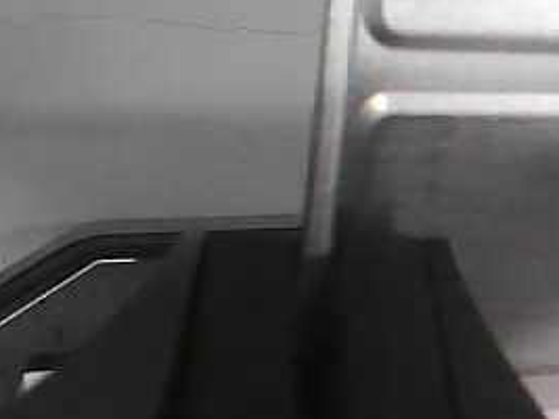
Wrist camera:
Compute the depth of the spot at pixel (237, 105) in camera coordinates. Maybe 37.1 in.
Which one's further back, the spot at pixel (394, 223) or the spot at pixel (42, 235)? That's the spot at pixel (42, 235).
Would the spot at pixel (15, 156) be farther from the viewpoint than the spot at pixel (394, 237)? Yes.
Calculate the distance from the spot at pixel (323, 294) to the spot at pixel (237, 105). Looks like 33.1 in.
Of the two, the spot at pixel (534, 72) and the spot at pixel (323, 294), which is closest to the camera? Going with the spot at pixel (323, 294).
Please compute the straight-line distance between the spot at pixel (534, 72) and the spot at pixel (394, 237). They're about 1.7 in apart.
